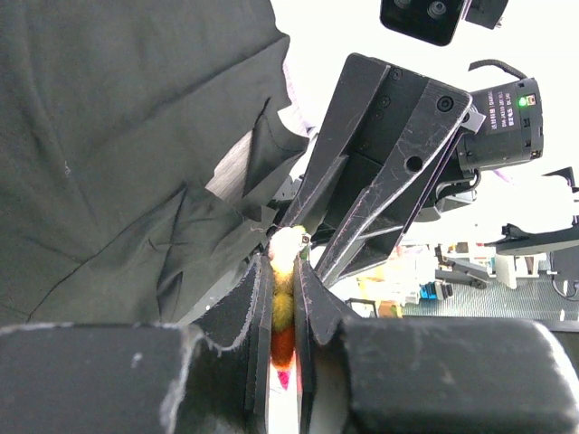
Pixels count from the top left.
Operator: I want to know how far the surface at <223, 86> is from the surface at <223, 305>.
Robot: Best guess: 0.418 m.
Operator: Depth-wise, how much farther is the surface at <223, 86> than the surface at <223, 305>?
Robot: By about 0.364 m.
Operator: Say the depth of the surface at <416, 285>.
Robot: Maybe 0.882 m.
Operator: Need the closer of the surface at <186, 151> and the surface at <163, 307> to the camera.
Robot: It's the surface at <163, 307>.
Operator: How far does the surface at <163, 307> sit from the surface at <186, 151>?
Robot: About 0.168 m, straight-line.
